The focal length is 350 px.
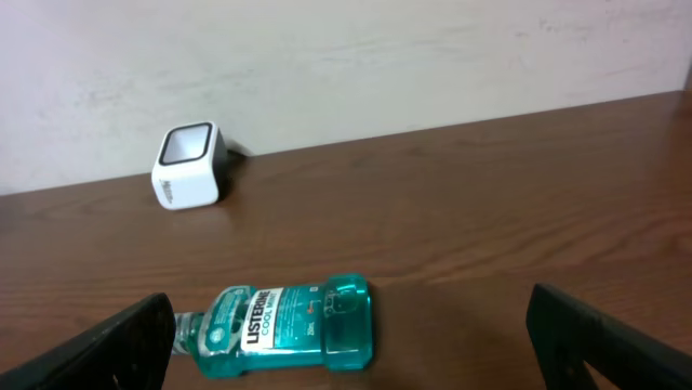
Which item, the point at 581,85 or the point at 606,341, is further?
the point at 581,85

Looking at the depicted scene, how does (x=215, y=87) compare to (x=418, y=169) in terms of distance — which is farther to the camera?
(x=215, y=87)

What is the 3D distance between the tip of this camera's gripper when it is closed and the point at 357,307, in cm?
17.0

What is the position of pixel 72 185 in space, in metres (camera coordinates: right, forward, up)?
(-0.501, 0.644, 0.014)

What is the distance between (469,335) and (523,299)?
5.7cm

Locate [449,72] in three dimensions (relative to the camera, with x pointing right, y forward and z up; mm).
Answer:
(164, 541, 187)

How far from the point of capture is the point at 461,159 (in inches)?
19.25

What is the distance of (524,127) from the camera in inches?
21.29

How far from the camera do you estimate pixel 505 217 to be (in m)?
0.370

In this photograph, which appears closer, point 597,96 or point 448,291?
point 448,291

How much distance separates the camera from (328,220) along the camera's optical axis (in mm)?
420

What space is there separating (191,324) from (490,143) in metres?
0.449

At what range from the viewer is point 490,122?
0.576 metres

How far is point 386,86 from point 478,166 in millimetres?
193

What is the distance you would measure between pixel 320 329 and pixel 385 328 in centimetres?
6.2

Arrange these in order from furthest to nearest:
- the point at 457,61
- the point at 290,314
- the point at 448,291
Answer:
the point at 457,61 > the point at 448,291 > the point at 290,314

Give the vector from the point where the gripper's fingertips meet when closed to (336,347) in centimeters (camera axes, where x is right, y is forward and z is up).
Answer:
(-0.4, 14.4, -7.0)

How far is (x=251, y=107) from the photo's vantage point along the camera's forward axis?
573 millimetres

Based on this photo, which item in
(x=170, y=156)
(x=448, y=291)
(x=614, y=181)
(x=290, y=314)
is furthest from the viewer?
(x=170, y=156)

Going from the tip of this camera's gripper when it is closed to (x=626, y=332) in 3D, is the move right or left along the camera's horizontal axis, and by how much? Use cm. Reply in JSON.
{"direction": "right", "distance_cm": 5.4}

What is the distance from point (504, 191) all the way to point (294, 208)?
0.841 feet

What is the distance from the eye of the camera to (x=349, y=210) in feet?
1.411

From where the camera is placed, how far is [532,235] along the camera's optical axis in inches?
13.45

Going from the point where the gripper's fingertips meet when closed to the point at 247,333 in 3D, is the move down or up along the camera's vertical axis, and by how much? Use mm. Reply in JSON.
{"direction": "down", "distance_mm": 66}

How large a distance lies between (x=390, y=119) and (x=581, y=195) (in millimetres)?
297

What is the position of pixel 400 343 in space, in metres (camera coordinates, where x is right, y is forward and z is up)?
(0.044, 0.267, -0.115)

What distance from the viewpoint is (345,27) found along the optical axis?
20.06 inches
